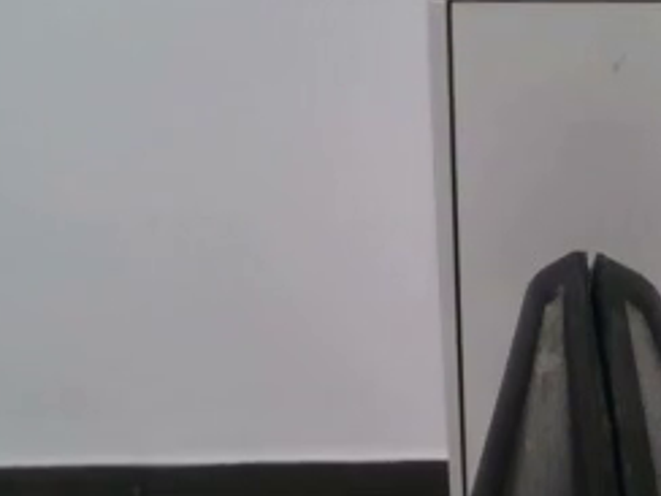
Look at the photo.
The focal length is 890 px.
| far object the spot at (x=52, y=63) vs the spot at (x=453, y=248) | The spot at (x=52, y=63) |
| farther from camera (the spot at (x=193, y=302) vs the spot at (x=586, y=131)) | The spot at (x=193, y=302) |
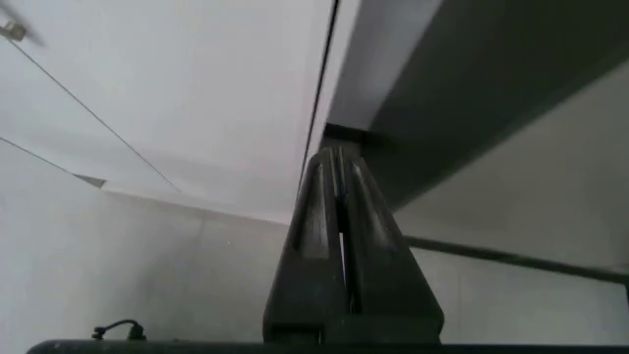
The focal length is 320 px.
| farther from camera (the spot at (x=148, y=45) vs the spot at (x=97, y=292)) | The spot at (x=97, y=292) |
